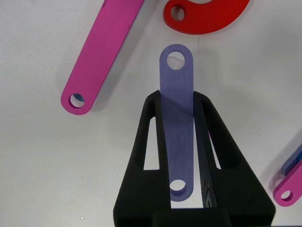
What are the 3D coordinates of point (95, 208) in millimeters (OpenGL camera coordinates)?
(-42, -73, -174)

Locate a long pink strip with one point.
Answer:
(105, 44)

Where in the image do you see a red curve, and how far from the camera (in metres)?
(210, 14), 0.135 metres

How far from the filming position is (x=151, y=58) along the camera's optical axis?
0.480 feet

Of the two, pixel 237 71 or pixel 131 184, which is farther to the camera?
pixel 237 71

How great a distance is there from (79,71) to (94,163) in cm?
6.7

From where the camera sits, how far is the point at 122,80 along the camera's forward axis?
150 millimetres

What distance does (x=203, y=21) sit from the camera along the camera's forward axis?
0.135m

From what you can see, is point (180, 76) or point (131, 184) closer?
point (131, 184)

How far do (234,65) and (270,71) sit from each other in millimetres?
27

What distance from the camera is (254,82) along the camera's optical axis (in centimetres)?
15.3

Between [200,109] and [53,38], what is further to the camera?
[53,38]

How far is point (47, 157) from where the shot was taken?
162mm

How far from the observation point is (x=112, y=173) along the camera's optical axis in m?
0.167

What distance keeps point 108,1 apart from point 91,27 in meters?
0.021

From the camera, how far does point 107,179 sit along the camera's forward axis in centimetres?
16.8

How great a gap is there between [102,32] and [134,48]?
0.89 inches

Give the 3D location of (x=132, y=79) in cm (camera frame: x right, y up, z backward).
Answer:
(-1.2, 2.3, -15.0)

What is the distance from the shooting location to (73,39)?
0.142 meters

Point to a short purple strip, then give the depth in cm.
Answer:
(176,124), 12.6 cm
